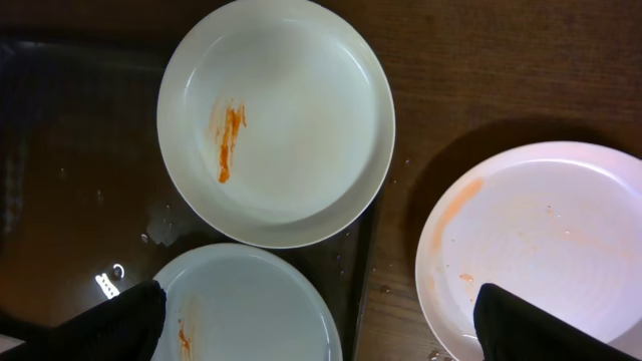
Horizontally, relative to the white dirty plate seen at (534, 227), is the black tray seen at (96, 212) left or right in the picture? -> left
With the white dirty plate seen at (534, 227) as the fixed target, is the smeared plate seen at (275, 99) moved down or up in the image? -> down
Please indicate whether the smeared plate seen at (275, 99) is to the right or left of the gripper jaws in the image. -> left
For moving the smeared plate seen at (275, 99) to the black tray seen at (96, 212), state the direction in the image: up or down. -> down
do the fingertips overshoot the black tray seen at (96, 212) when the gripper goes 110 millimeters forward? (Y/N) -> N
